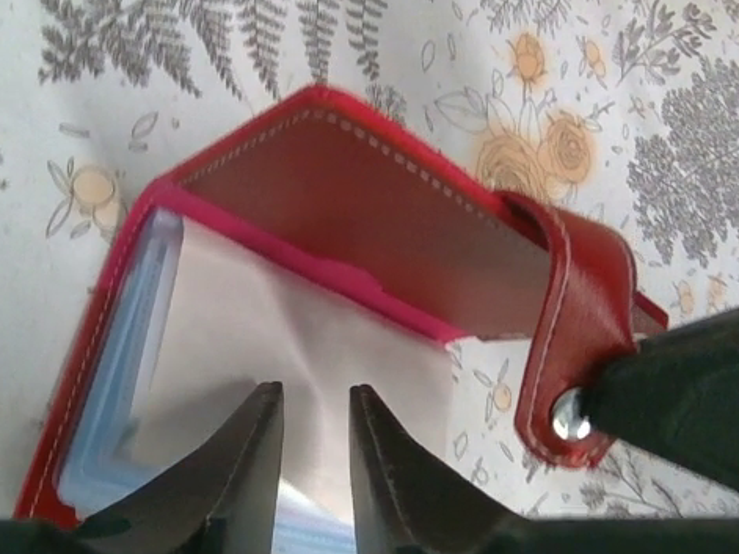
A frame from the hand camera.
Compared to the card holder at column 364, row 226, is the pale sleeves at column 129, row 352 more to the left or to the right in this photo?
left
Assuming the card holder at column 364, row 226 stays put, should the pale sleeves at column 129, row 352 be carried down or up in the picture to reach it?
up
